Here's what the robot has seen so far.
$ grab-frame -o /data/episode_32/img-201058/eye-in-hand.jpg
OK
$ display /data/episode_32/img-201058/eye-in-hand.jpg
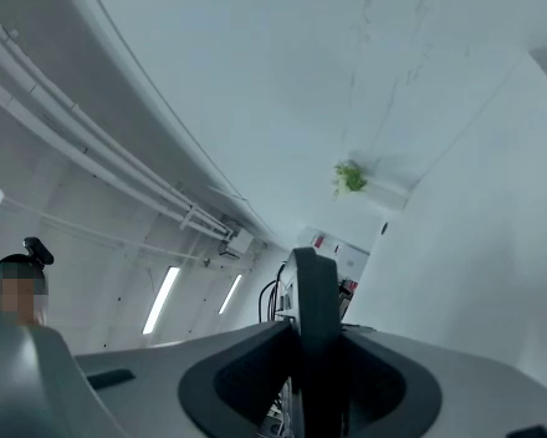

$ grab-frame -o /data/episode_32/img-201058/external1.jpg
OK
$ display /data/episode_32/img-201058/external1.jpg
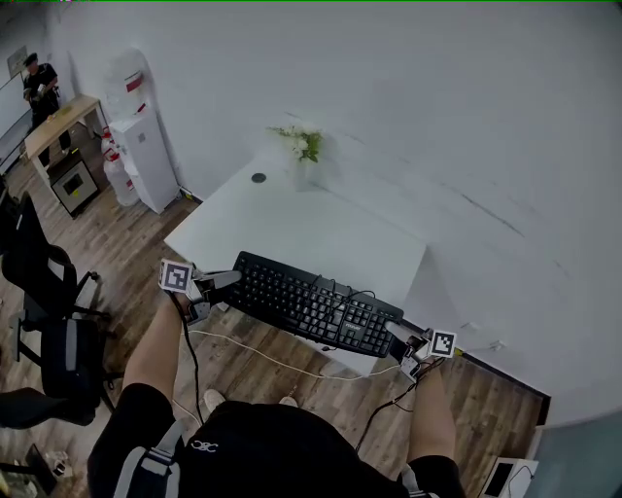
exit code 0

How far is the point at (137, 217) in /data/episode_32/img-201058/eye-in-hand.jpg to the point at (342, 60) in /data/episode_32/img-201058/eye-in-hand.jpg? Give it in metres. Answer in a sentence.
That's roughly 3.5 meters.
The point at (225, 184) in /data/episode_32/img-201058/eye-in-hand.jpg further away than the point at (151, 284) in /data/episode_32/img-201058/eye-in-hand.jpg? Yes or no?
No.
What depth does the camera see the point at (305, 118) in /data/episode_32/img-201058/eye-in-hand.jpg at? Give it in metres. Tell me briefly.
0.7 meters.
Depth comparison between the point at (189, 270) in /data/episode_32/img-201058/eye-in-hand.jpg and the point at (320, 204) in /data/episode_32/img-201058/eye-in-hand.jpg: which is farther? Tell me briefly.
The point at (189, 270) in /data/episode_32/img-201058/eye-in-hand.jpg, I'd say.
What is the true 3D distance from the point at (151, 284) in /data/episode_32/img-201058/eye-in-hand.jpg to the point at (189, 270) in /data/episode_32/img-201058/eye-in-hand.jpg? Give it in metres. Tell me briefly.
About 1.1 meters, straight-line.
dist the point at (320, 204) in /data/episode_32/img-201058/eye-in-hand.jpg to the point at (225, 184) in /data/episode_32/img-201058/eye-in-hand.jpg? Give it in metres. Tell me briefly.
About 1.4 meters, straight-line.
